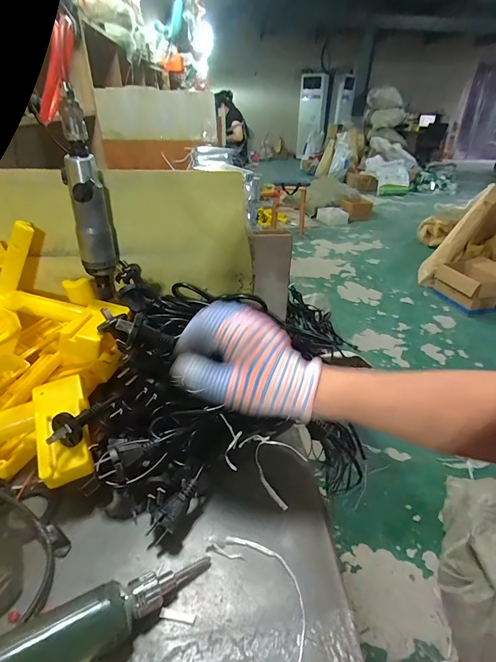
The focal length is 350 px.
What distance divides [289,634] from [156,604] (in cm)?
10.3

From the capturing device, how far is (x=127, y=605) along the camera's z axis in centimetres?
25.4

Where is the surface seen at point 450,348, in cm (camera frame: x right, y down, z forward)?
(112.9, 9.5, 196.0)

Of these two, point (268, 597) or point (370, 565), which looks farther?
point (370, 565)

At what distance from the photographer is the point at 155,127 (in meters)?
1.39

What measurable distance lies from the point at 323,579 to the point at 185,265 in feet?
1.33

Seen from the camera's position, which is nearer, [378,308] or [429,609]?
[429,609]

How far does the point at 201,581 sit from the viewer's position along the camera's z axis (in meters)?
0.29

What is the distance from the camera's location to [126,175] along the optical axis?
0.44m

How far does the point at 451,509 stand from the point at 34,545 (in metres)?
1.27

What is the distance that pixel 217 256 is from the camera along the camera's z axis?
51.1cm

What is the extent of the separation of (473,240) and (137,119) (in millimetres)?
2233

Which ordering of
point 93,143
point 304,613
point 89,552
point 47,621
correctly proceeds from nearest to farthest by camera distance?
point 47,621 → point 304,613 → point 89,552 → point 93,143

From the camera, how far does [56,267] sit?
1.592 feet

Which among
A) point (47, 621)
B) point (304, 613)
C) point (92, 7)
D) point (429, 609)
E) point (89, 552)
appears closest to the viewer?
point (47, 621)

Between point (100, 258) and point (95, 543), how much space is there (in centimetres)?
31.5

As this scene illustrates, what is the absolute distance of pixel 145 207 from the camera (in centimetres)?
46.9

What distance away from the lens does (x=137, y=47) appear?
2224 mm

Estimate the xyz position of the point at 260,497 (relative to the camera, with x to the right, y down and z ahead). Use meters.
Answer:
(0.013, 0.168, 0.354)

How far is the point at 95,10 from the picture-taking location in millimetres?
1980

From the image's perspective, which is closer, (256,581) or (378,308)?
(256,581)

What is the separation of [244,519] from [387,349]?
5.833ft

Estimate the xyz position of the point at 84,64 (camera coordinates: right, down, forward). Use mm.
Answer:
(-629, -1022, 1347)
